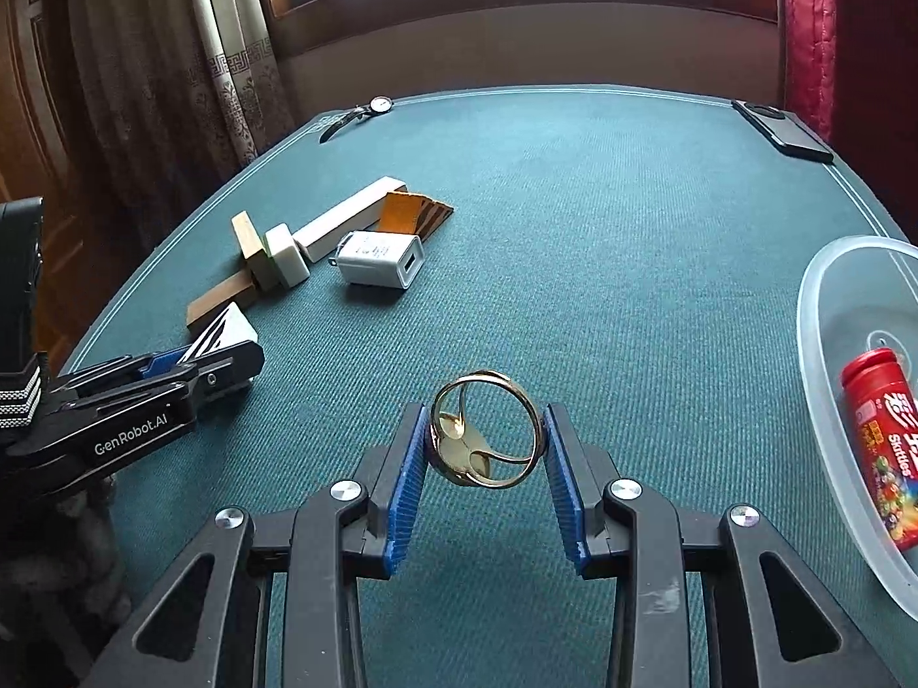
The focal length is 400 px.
Prompt: In a selfie-style mirrored version of this photo, is the black phone on the left side?
a) no
b) yes
Response: b) yes

Prompt: Which direction, right or left, would a camera pan that heads away from the black phone?
a) right
b) left
Response: b) left

